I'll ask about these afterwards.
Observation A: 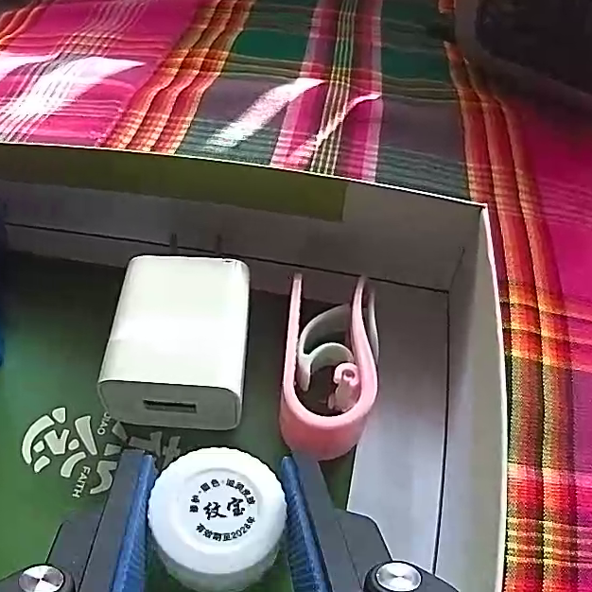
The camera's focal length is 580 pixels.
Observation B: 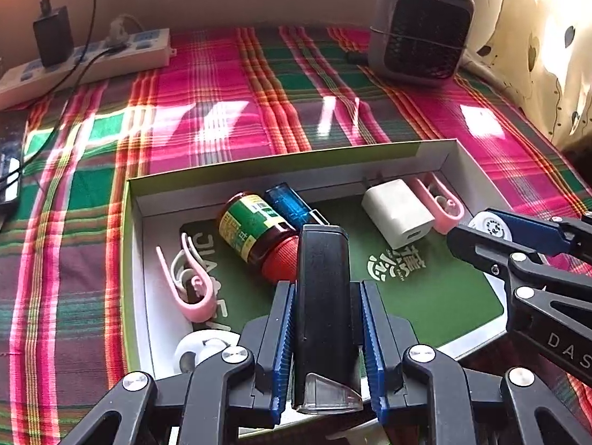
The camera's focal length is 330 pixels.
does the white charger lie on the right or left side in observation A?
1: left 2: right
1
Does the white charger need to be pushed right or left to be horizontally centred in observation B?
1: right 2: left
2
